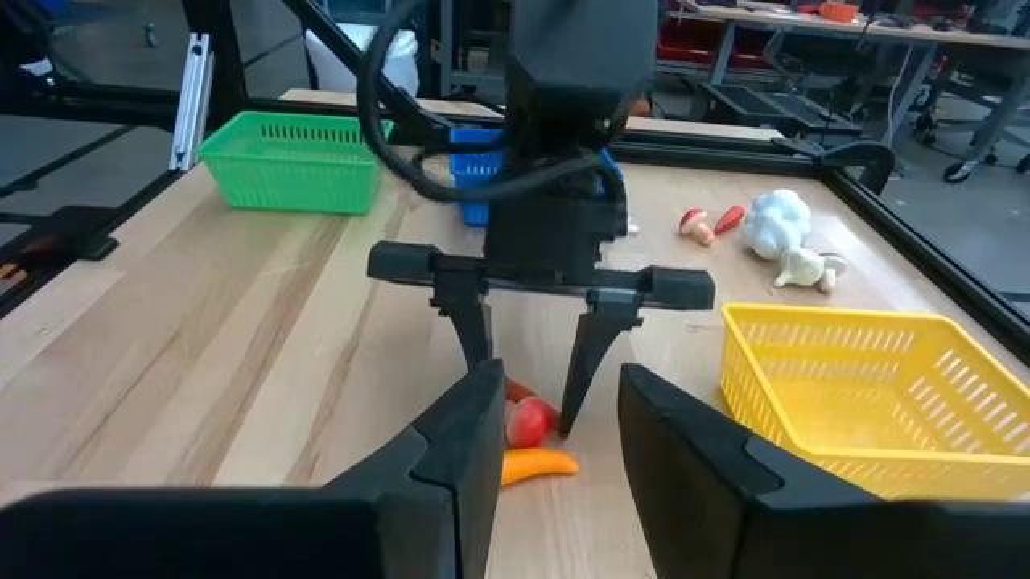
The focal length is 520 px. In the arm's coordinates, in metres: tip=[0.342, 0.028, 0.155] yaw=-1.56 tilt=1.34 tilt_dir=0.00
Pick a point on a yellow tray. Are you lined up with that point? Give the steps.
Yellow tray: pixel (871, 388)
Spot straight below the gripper: below the picture
Gap right in the picture ~ 0.230 m
Gap up in the picture ~ 0.172 m
Picture right, in the arm's axes = (cos(yaw), sin(yaw)) = (cos(-1.56), sin(-1.56)) = (0.011, -1.000)
Picture up, in the arm's axes = (-sin(yaw), cos(yaw)) = (1.000, 0.011)
Move = gap right * picture right + gap up * picture up = 0.230 * (0.011, -1.000) + 0.172 * (1.000, 0.011) = (0.175, -0.228) m
New position = tip + move = (0.342, 0.028) + (0.175, -0.228) = (0.517, -0.200) m
Length of the move = sqrt(0.175**2 + (-0.228)**2) = 0.287 m
Lined up (within 0.02 m)? 0.287 >= 0.02, so no
